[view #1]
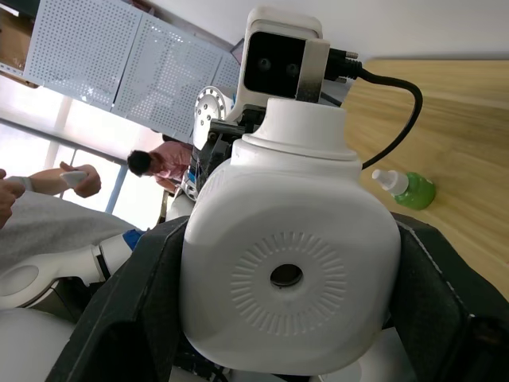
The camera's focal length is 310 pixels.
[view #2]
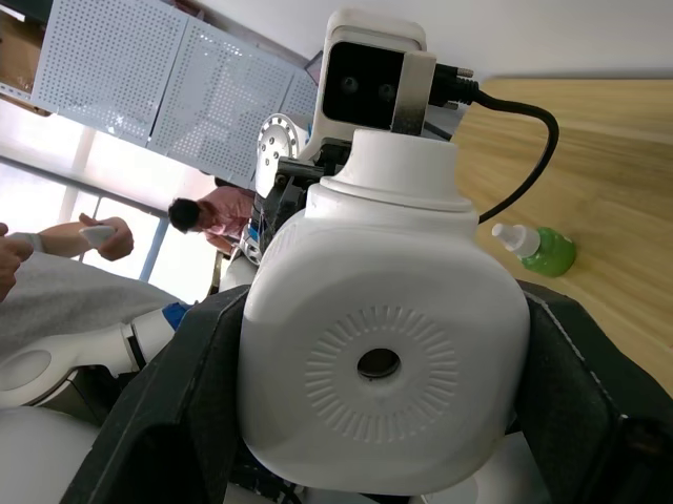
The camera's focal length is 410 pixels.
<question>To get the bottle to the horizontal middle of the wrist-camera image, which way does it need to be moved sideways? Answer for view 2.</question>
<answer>Left.</answer>
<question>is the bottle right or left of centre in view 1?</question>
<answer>Right.</answer>
